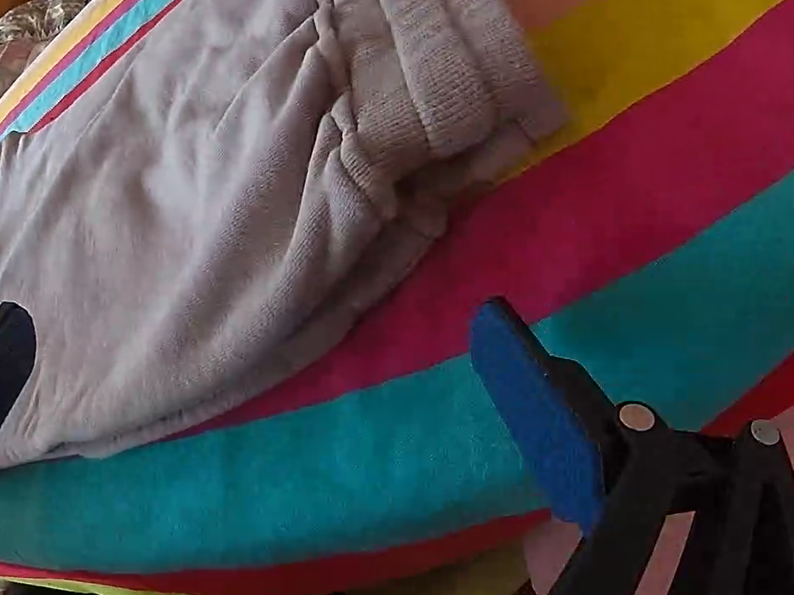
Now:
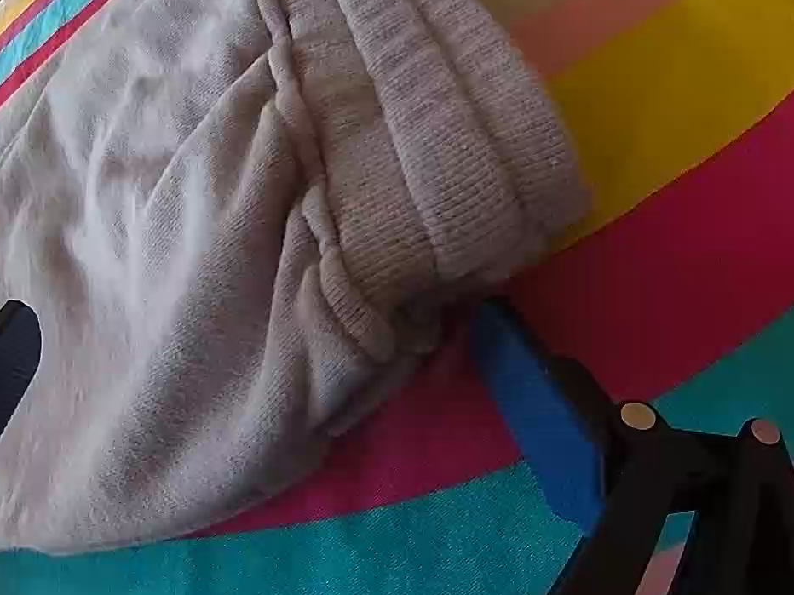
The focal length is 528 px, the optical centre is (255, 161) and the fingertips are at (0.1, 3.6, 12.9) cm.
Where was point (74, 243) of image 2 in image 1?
[150, 182]
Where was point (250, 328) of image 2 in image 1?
[288, 202]
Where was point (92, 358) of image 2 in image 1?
[159, 261]
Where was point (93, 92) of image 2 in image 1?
[173, 59]
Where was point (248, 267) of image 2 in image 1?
[289, 155]
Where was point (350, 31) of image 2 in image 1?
out of view
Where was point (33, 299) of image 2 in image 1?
[111, 230]
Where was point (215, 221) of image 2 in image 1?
[268, 128]
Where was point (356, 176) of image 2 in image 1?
[372, 86]
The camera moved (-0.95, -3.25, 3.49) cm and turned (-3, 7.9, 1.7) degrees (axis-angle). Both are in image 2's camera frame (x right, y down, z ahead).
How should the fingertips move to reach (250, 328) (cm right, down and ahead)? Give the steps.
Match in image 1: (288, 202)
Lens distortion: small
Without the rotation = (288, 202) rotated by (3, -7.9, -1.7) degrees = (216, 174)
Parallax in y = 174 - 328 = -154 px
Pixels from centre = 174 - 161 = 13 px
Depth = (focal length * move down - pixels from centre * move ahead) / parallax = (528 * (-3.25) - 13 * 3.49) / (-154) = (-1716 - 45.37) / (-154) = -1761.37 / (-154) = 11.4 cm
Right of the camera ~ -0.1 cm
Down from the camera ~ 3.8 cm
Offset = (right, down, depth) - fingertips = (-0.1, 3.8, 11.4) - (0.1, 3.6, 12.9) = (-0.2, 0.2, -1.5) cm
Would closing now pinch that exact spot? yes
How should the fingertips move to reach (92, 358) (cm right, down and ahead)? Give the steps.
Match in image 1: (159, 261)
Lens distortion: too large to triangulate
Depth ~ 15.7 cm
Right of the camera ~ -5.3 cm
Down from the camera ~ 6.4 cm
Offset = (right, down, depth) - fingertips = (-5.3, 6.4, 15.7) - (0.1, 3.6, 12.9) = (-5.4, 2.8, 2.8) cm
Would closing now pinch that exact spot? no
